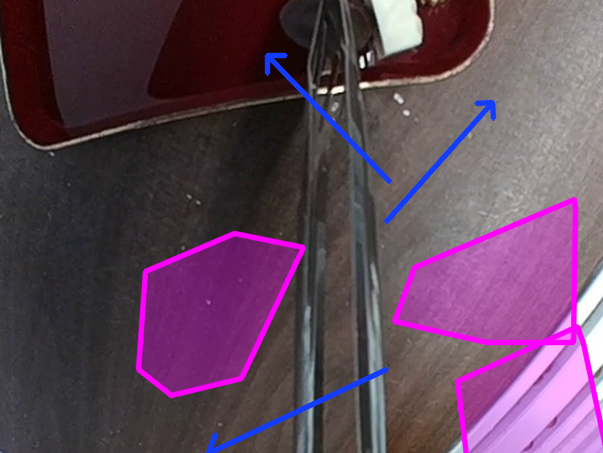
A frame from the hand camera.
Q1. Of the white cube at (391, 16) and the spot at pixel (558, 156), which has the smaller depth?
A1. The white cube at (391, 16), it seems.

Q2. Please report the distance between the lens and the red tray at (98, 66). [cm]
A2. Somewhere near 20.4 cm.

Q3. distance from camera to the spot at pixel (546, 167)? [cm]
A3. Somewhere near 17.5 cm.

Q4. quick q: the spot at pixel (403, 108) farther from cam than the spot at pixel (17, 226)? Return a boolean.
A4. False

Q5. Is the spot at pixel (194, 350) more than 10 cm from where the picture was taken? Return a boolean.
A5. True

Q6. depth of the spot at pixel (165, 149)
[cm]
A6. Approximately 21.2 cm.

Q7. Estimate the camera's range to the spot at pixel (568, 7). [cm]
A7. I'd estimate 15.1 cm.

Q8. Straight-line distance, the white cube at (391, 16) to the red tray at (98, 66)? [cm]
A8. 14.8 cm

